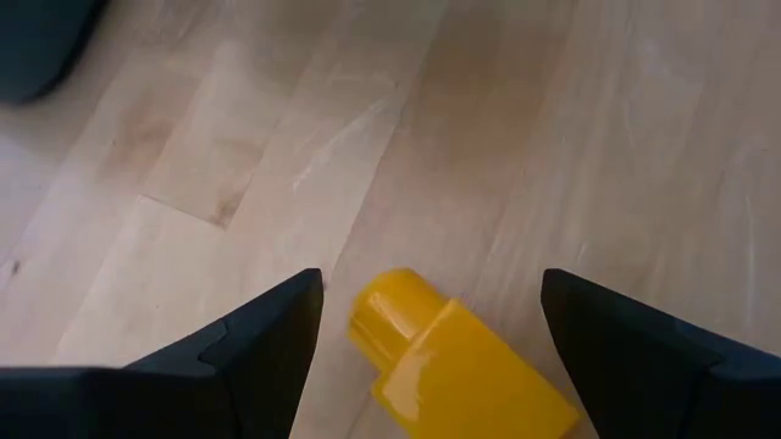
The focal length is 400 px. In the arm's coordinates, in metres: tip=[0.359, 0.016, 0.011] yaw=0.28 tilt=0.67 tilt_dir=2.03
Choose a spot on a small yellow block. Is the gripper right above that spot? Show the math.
Small yellow block: pixel (458, 355)
Spot straight below the gripper: (430, 292)
Offset right in the picture ≈ 0.007 m
Offset up in the picture ≈ -0.016 m
Picture right, in the arm's axes = (cos(yaw), sin(yaw)) = (cos(0.28), sin(0.28)) = (0.961, 0.276)
Picture up, in the arm's axes = (-sin(yaw), cos(yaw)) = (-0.276, 0.961)
Move = offset right * picture right + offset up * picture up = 0.007 * (0.961, 0.276) + (-0.016) * (-0.276, 0.961) = (0.011, -0.013) m
Goal = tip + move = (0.359, 0.016) + (0.011, -0.013) = (0.370, 0.003) m
Distance to move = sqrt(0.011^2 + (-0.013)^2) = 0.017 m
Lined up (within 0.02 m)? 0.017 < 0.02, so yes
